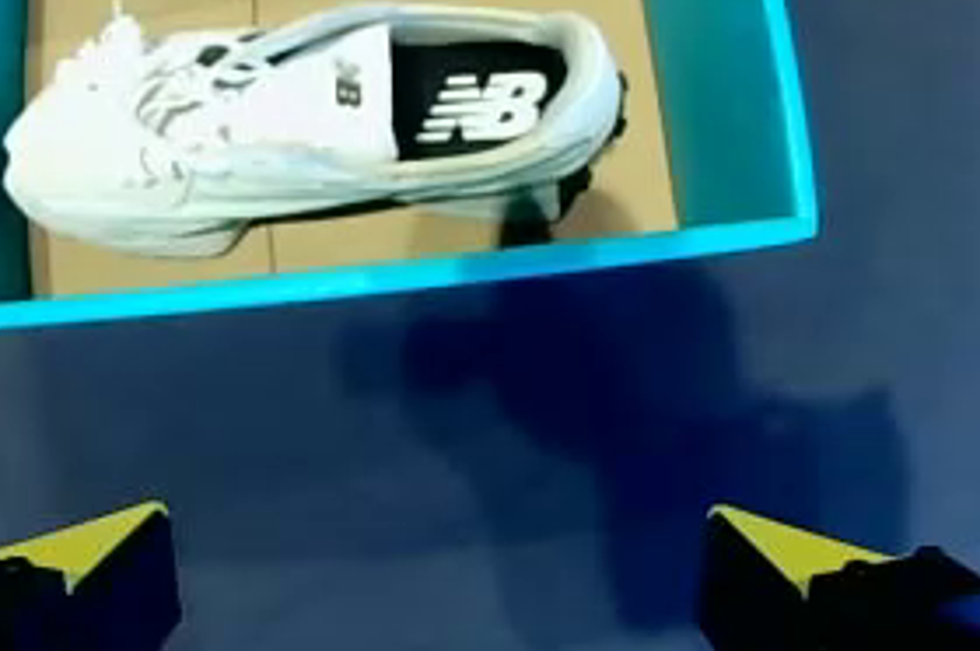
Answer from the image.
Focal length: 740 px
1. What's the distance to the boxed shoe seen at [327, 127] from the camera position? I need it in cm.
26.8cm.
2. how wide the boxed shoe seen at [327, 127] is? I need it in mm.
79mm.
